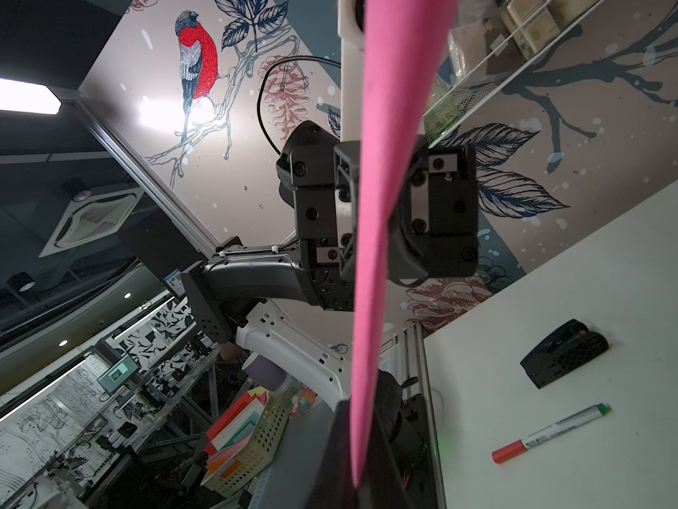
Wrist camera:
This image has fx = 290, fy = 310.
Please report the distance between the lens and the marker at <552, 434>.
Options: 828 millimetres | 332 millimetres | 1307 millimetres | 524 millimetres
-> 332 millimetres
Please report the distance between the lens and the point at <137, 99>.
Options: 119 millimetres | 685 millimetres | 383 millimetres | 214 millimetres
-> 685 millimetres
Please report the distance between the lens and the point at <579, 122>.
Options: 53 millimetres | 115 millimetres | 250 millimetres | 541 millimetres
-> 541 millimetres
Please report the distance between the lens and the point at <327, 228>.
Options: 165 millimetres | 302 millimetres
-> 165 millimetres
Please report the distance between the lens and the point at <289, 417>.
Options: 197 millimetres | 842 millimetres | 1739 millimetres | 407 millimetres
-> 842 millimetres
Please report the distance between the lens and the point at <285, 278>.
Options: 220 millimetres | 317 millimetres
-> 317 millimetres
